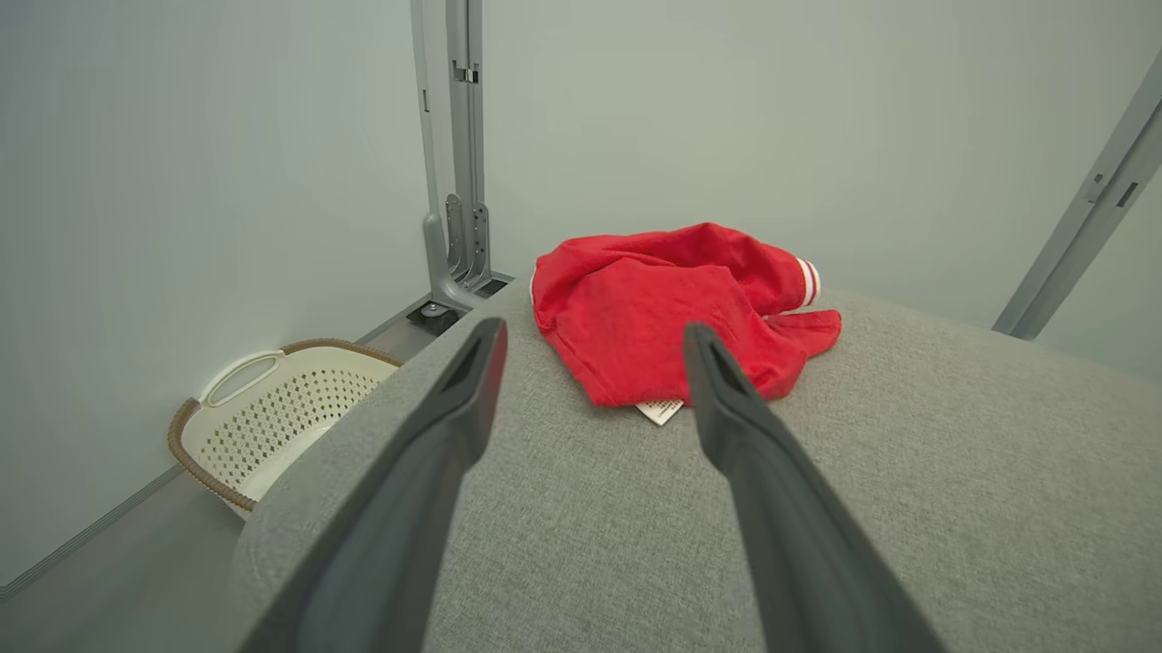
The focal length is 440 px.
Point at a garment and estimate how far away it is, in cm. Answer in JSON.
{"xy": [664, 307], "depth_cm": 28.3}
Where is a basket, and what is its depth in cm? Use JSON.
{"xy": [272, 412], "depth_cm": 56.8}
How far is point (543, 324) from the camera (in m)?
0.324
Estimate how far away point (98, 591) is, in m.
0.391
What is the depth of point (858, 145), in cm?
58.0
